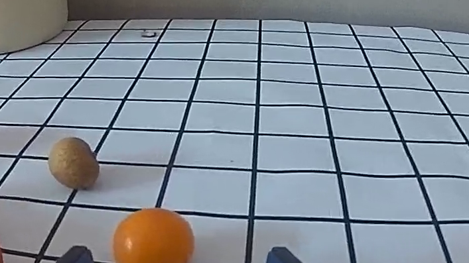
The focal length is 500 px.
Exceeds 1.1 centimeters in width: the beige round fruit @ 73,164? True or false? true
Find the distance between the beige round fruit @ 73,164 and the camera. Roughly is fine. The camera is 26 centimeters from the beige round fruit @ 73,164.
